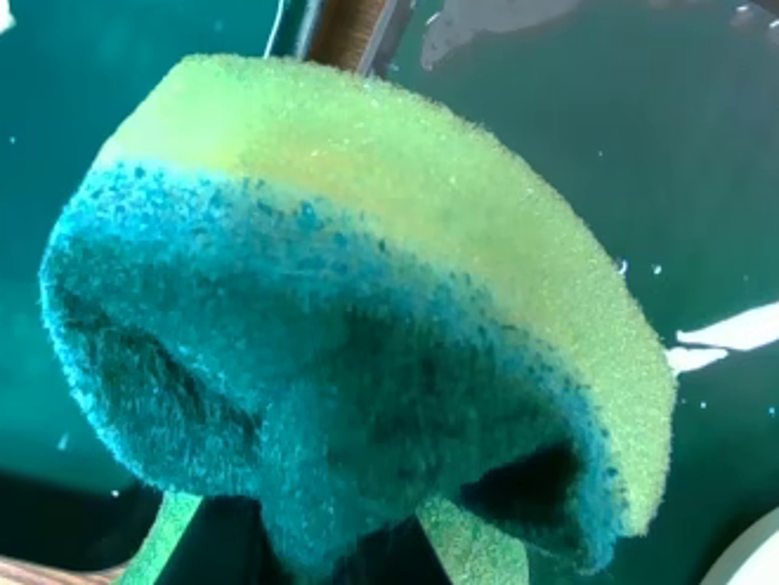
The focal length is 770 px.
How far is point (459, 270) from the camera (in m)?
0.067
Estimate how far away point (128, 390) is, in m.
0.087
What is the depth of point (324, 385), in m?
0.076
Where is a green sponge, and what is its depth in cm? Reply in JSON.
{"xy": [352, 336], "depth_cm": 7.1}
